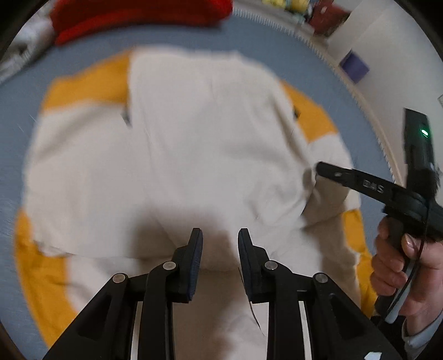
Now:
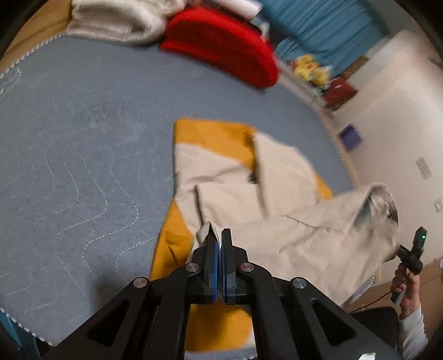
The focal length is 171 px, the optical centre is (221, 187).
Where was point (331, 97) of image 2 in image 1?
[318, 22]
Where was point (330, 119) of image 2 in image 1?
[324, 47]
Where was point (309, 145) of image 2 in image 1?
[305, 84]
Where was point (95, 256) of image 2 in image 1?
out of view
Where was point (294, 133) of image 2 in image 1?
[278, 72]
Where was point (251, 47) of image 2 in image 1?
out of view
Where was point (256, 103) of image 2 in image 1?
[205, 46]
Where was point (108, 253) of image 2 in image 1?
out of view
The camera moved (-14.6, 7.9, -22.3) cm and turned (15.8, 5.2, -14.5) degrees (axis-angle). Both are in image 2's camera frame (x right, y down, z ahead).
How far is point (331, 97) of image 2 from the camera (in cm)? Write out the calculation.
In image 1: (318, 22)
Lens distortion: too large to triangulate
Estimated depth ≈ 118.8 cm
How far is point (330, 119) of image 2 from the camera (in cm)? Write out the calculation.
In image 1: (324, 47)
Lens distortion: too large to triangulate
Estimated depth ≈ 138.6 cm
